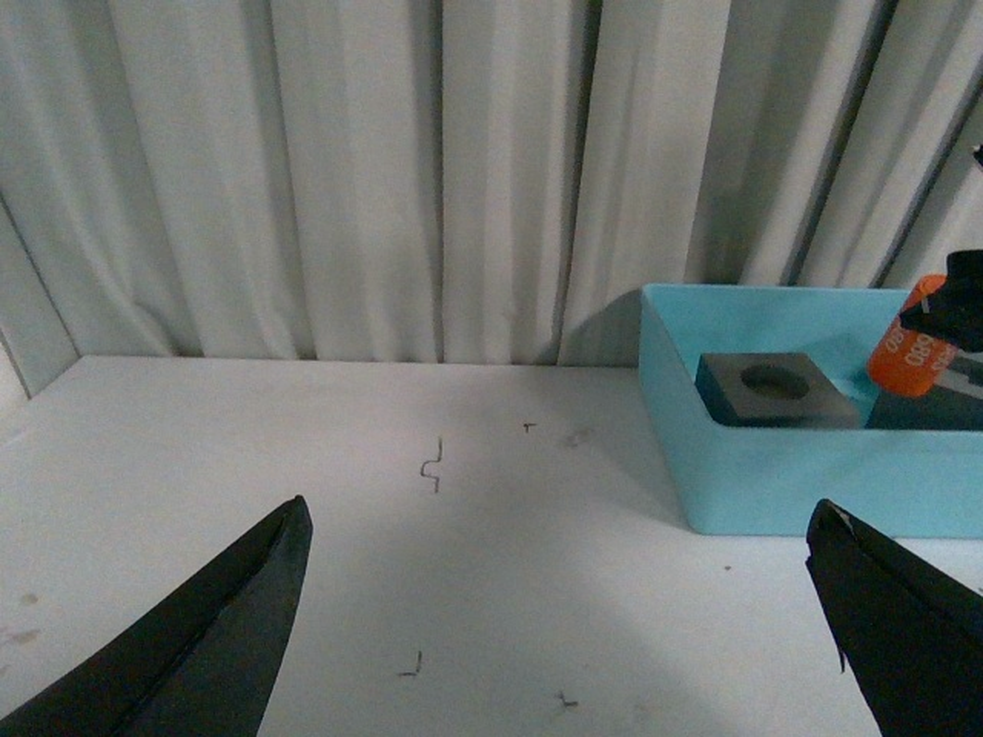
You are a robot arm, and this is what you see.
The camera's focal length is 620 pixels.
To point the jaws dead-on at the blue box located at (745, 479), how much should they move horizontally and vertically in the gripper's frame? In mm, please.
Go 162 mm right and 194 mm down.

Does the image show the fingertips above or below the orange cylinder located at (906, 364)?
In the image, the fingertips are below the orange cylinder located at (906, 364).

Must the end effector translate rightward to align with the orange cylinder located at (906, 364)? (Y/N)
Y

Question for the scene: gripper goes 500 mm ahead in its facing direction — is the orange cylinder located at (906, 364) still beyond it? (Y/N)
N

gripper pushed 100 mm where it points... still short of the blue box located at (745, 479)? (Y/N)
Y

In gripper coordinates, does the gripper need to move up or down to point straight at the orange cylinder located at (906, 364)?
Shift down.

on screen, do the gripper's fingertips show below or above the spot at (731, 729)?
In the frame, the gripper's fingertips are above the spot at (731, 729).

